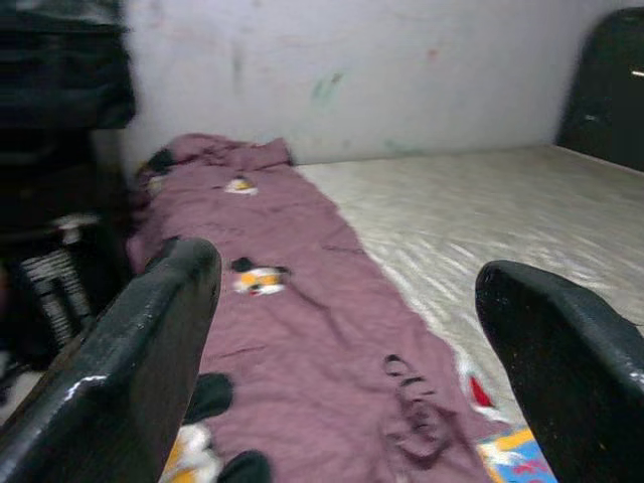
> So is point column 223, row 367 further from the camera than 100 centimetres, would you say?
no
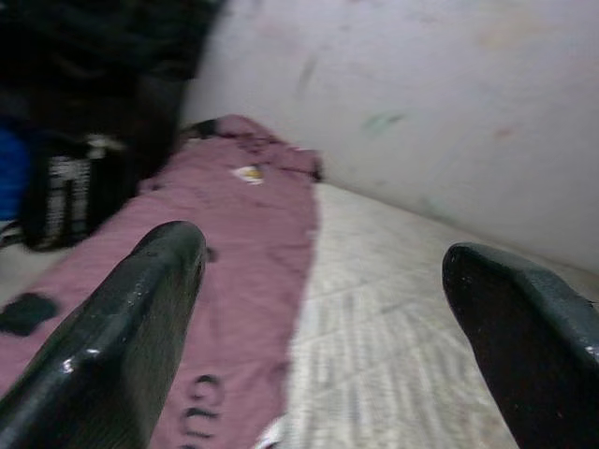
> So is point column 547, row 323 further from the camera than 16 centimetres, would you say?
no
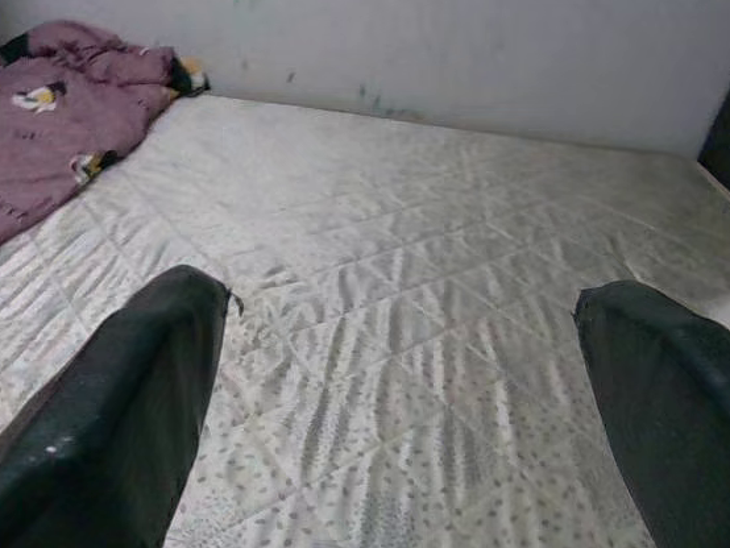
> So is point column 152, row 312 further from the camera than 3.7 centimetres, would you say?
yes
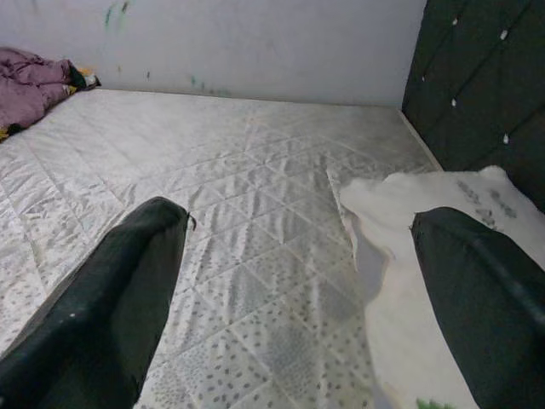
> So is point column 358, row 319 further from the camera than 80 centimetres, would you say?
no
